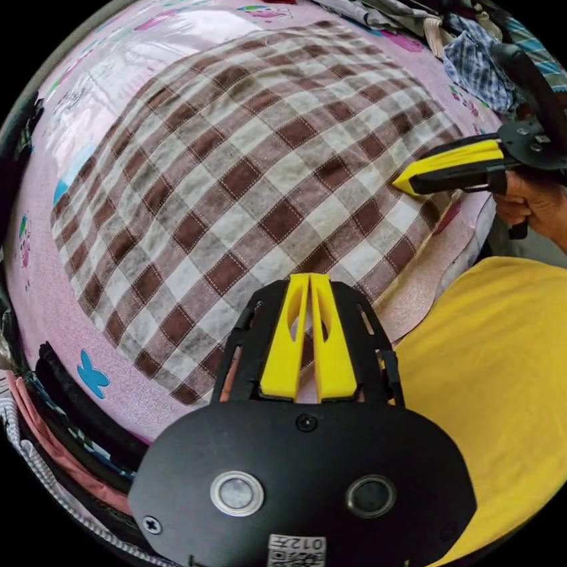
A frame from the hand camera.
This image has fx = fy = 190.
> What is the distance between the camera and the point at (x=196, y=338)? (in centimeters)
Approximately 19.0 cm.
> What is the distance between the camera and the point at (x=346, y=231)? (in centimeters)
Approximately 17.8 cm.
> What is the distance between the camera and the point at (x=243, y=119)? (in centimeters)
Approximately 16.0 cm.
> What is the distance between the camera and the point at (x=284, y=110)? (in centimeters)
Approximately 15.8 cm.
